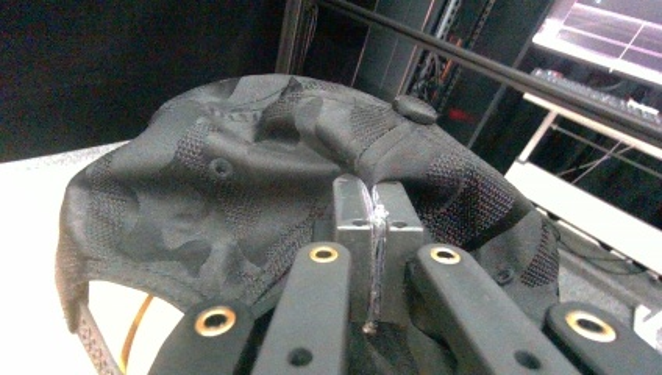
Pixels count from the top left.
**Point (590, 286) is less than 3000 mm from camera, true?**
Yep

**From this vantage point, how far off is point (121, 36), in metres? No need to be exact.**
Around 1.01 m

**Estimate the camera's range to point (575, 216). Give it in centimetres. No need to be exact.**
Around 152 cm

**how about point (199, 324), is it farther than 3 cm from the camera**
Yep

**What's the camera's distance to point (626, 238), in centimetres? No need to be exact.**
Around 142 cm

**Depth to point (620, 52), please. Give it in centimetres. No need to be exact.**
Around 116 cm

